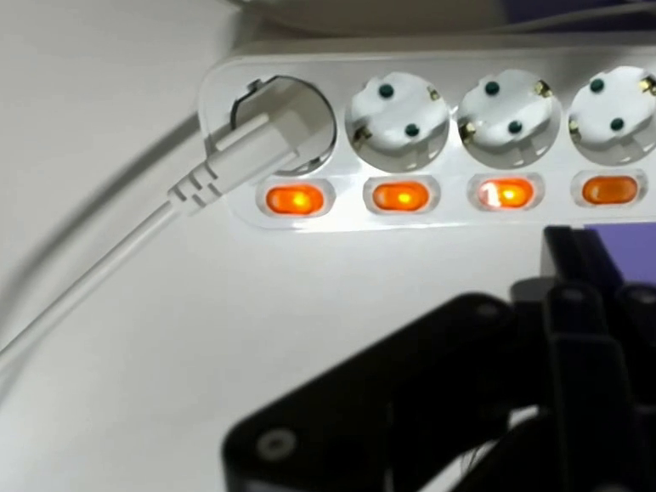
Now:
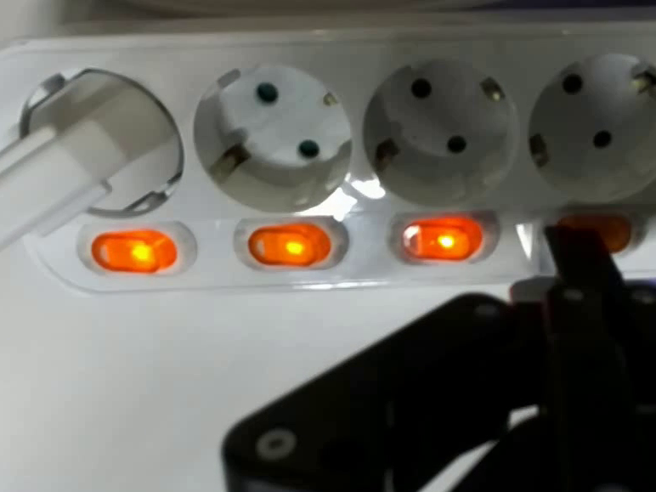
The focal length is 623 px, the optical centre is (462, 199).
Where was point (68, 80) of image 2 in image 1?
[264, 83]
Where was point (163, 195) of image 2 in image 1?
[318, 161]
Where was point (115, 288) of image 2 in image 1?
[279, 226]
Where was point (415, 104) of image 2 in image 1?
[487, 99]
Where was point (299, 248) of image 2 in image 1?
[407, 198]
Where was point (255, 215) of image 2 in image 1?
[379, 175]
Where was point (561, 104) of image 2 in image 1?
[589, 100]
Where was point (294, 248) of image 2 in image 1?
[404, 198]
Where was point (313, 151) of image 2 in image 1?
[414, 132]
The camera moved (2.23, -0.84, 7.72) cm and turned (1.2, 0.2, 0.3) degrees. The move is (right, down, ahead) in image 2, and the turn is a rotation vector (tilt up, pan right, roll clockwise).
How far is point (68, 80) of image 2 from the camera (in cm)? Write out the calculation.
In image 1: (264, 83)
Lens distortion: small
With the camera's turn undone = (264, 83) rotated by (-1.2, -0.2, -0.3) degrees = (262, 97)
Shift in x = 262 - 68 = 194 px
Pixels from centre = 262 - 462 = -200 px
Depth = (focal length * move right - pixels from centre * move ahead) / shift = (623 * 2.23 - (-200) * 7.72) / 194 = (1389.29 - (-1544)) / 194 = 2933.29 / 194 = 15.1 cm
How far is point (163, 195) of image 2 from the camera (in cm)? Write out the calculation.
In image 1: (318, 161)
Lens distortion: small
With the camera's turn undone = (318, 161) rotated by (-1.2, -0.2, -0.3) degrees = (316, 175)
Shift in x = 316 - 163 = 153 px
Pixels from centre = 316 - 462 = -146 px
Depth = (focal length * move right - pixels from centre * move ahead) / shift = (623 * 2.23 - (-146) * 7.72) / 153 = (1389.29 - (-1127.12)) / 153 = 2516.41 / 153 = 16.4 cm
